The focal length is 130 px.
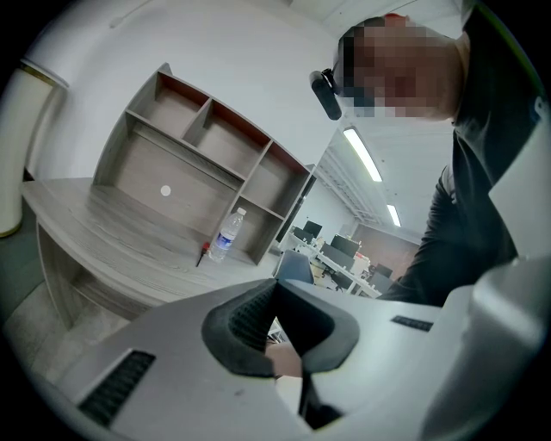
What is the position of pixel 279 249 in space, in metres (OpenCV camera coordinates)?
(0.121, 0.901, 3.719)

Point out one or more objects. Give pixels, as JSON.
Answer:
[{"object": "water bottle", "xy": [228, 235]}]

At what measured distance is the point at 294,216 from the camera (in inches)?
145.72

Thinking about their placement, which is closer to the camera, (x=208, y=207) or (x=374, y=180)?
(x=208, y=207)

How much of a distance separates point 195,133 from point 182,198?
0.29m

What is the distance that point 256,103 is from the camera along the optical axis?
20.37 inches

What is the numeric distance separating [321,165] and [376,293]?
10.504 feet

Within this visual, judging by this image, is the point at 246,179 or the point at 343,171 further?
the point at 343,171

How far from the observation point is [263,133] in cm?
47.3

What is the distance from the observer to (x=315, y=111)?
25.48 inches

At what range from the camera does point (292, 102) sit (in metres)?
0.58

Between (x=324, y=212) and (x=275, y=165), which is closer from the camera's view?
(x=275, y=165)

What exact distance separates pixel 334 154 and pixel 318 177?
1.27 meters

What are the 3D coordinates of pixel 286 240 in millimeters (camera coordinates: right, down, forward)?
(325, 657, 3781)

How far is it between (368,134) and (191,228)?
2.61m

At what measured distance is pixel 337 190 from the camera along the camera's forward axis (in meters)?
3.79

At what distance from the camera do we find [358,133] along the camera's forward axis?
4.417 feet

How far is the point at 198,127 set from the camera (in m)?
0.43
